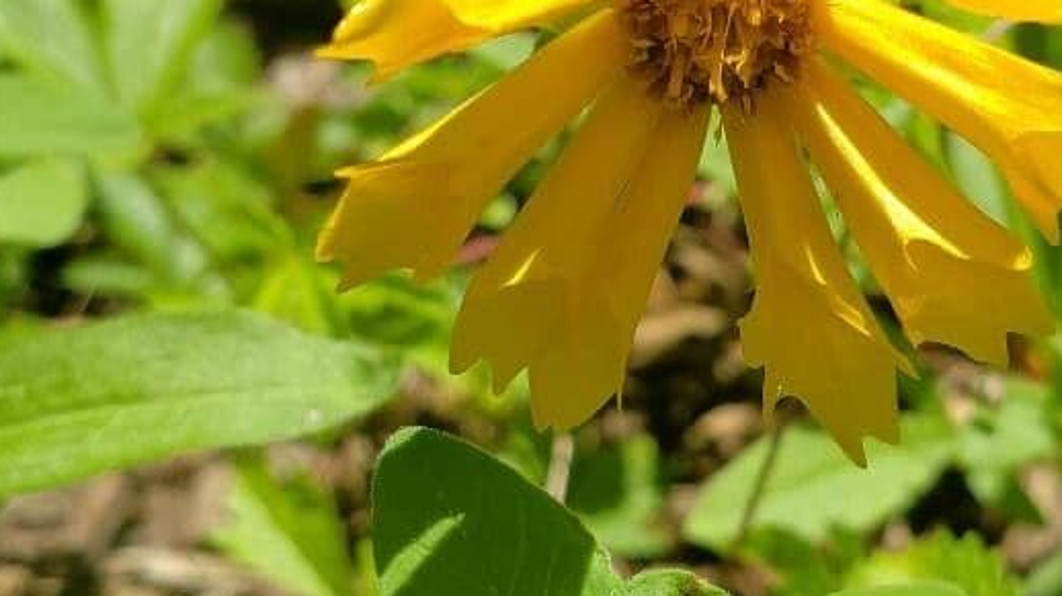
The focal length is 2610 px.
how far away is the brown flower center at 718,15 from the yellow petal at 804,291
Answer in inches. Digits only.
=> 0.8
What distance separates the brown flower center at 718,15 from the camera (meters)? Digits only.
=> 0.166
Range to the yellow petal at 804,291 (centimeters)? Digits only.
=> 17.0
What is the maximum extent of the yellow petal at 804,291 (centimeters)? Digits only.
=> 2.4
